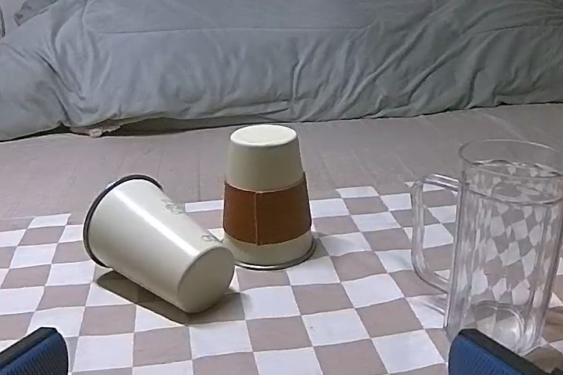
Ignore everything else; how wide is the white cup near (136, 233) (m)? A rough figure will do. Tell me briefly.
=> Close to 0.06 m.
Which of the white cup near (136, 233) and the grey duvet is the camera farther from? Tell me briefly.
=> Farther: the grey duvet
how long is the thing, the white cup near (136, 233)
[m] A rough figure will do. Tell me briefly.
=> 0.12 m end to end.
